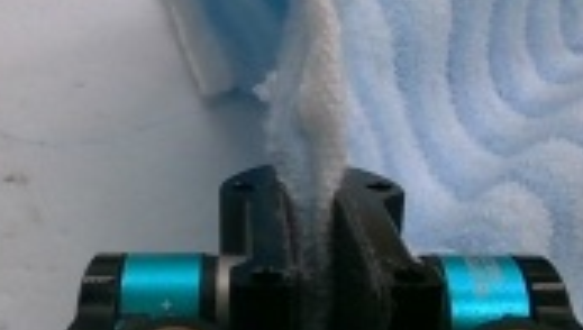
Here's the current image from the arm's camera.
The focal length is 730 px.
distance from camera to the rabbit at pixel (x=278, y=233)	rabbit not visible
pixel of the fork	no fork visible
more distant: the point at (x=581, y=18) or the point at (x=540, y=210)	the point at (x=581, y=18)
